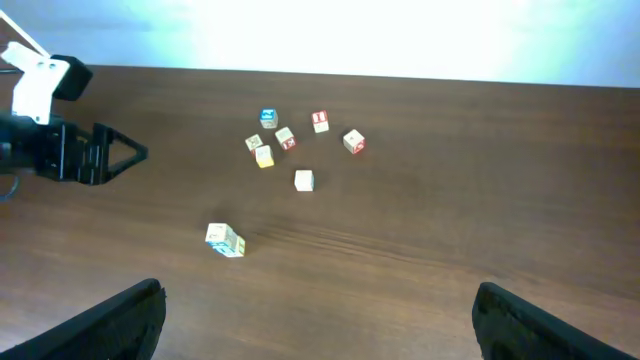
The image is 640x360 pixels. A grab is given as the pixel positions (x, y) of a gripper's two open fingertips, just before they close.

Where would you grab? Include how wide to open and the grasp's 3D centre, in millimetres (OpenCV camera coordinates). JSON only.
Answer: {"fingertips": [[215, 220], [230, 260]], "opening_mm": 80, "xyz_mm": [-158, 102, 542]}

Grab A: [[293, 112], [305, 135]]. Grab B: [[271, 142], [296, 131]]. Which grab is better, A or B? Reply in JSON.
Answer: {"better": "B", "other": "misses"}

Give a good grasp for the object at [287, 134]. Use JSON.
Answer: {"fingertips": [[276, 147], [296, 136]]}

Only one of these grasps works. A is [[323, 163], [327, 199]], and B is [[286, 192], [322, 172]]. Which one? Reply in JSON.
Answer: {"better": "B", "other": "misses"}

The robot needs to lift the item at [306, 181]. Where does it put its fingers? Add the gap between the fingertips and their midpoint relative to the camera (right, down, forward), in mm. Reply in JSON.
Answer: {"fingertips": [[292, 183], [319, 184]], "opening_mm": 53, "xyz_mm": [-22, 10, 630]}

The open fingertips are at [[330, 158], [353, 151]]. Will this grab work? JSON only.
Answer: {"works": false, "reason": "finger_hits_object"}

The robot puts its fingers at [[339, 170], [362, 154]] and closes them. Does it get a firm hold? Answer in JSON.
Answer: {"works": false, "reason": "slips"}

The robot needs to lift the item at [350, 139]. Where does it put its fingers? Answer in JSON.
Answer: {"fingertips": [[344, 155], [367, 140]]}

